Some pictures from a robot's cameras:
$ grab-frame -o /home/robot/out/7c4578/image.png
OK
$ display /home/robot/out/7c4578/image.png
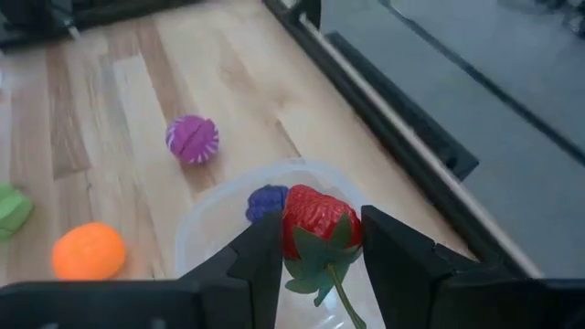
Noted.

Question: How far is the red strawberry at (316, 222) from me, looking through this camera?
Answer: 0.099 m

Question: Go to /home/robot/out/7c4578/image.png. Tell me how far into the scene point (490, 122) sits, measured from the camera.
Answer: 1.536 m

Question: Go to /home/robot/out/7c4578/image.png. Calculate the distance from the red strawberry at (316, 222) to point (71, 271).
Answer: 0.236 m

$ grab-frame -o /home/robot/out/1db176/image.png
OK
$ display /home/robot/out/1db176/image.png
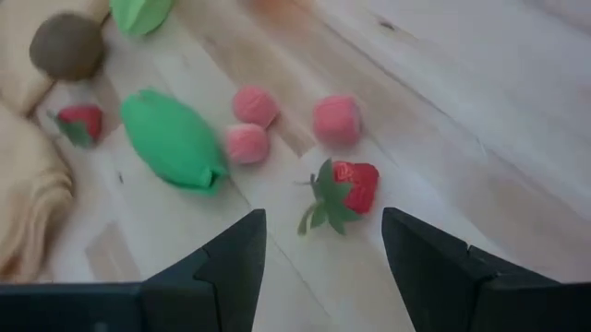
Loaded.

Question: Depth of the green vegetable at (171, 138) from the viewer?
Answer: 0.185 m

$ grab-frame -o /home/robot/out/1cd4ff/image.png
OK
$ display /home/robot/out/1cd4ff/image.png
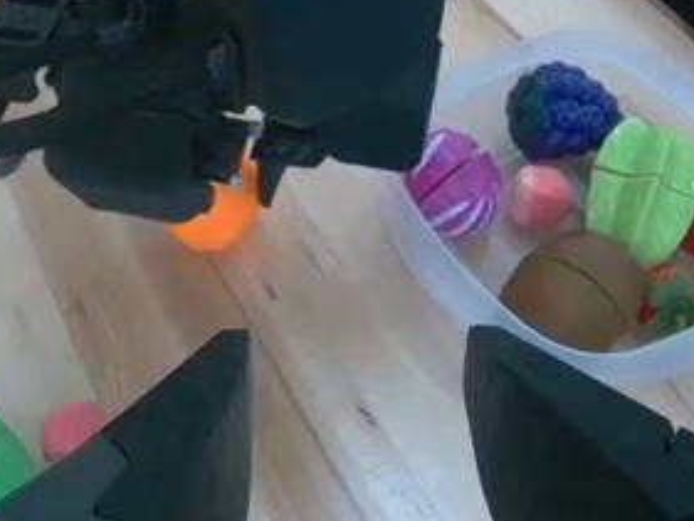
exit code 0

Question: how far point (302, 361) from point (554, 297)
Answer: 0.115 m

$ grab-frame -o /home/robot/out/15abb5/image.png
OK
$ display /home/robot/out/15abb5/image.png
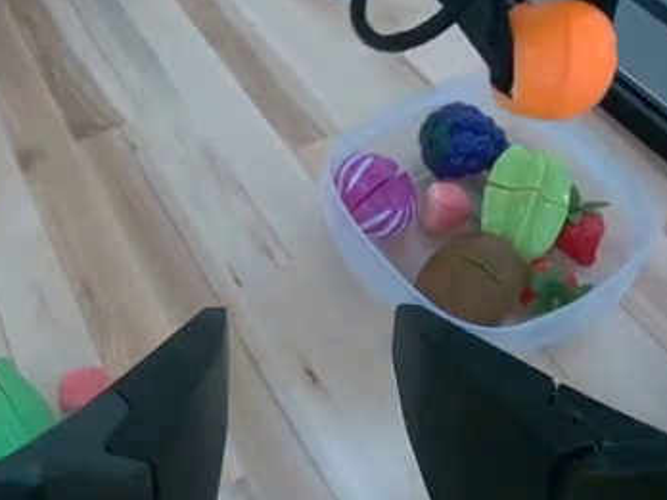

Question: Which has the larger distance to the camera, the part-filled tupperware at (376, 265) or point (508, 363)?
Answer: the part-filled tupperware at (376, 265)

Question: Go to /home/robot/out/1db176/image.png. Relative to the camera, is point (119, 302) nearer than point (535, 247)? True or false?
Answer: true

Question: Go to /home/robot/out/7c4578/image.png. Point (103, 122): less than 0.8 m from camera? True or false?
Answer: true

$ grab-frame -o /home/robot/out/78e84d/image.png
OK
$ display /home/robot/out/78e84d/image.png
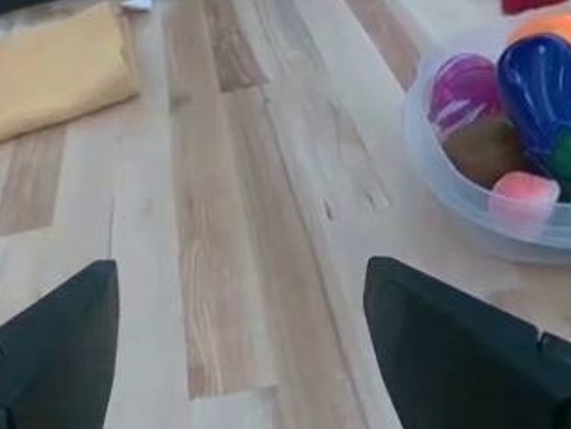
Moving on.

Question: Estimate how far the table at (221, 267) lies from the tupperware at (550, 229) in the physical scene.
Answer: 0.168 m

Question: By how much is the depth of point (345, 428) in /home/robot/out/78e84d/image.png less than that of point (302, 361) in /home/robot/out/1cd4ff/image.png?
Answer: 0.095 m

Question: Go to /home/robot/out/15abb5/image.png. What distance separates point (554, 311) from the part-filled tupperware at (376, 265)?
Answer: 0.094 m

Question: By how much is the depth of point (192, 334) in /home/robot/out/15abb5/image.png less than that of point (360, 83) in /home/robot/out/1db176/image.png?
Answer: 0.102 m

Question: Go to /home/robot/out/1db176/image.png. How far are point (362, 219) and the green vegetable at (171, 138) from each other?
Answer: 0.125 m

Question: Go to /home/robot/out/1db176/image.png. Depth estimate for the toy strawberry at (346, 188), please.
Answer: 0.147 m

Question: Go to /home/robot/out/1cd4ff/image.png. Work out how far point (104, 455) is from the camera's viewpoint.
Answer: 0.069 m

